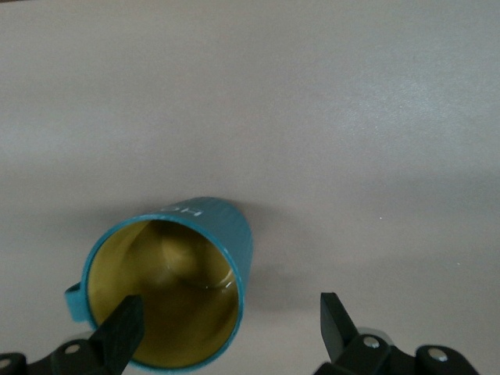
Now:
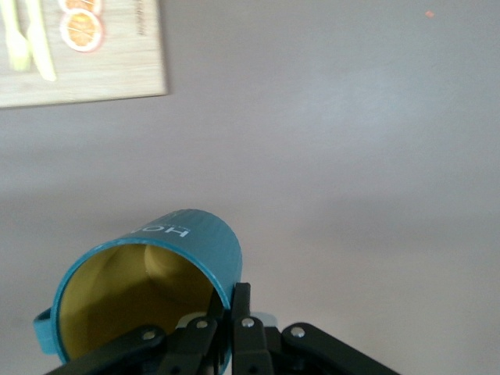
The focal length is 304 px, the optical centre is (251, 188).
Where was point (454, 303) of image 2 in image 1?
out of view
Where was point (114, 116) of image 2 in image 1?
[194, 16]
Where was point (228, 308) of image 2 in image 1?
on the gripper
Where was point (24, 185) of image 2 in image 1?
[10, 159]
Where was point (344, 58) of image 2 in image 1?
out of view
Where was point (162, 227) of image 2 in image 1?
moved
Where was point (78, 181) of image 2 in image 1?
[114, 153]
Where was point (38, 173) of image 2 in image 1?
[38, 134]
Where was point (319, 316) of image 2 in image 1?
out of view
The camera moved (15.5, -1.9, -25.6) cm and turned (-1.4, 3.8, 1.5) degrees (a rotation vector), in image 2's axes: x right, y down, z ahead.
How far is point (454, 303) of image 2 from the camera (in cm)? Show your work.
In image 1: out of view, so can't triangulate
Estimated depth ≈ 50.8 cm
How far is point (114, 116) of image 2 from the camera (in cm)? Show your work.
In image 1: (194, 16)
Lens distortion: small
Corrected for the turn = (194, 16) rotated by (1.4, -3.8, -1.5) degrees = (167, 5)
Shift in y = 5 - 116 = -111 px
Pixels from centre = 5 - 188 = -183 px
Depth = (focal length × move down - pixels from centre × move ahead) / shift = (304 × (-1.9) - (-183) × (-25.6)) / (-111) = (-577.6 - 4684.8) / (-111) = -5262.4 / (-111) = 47.4 cm
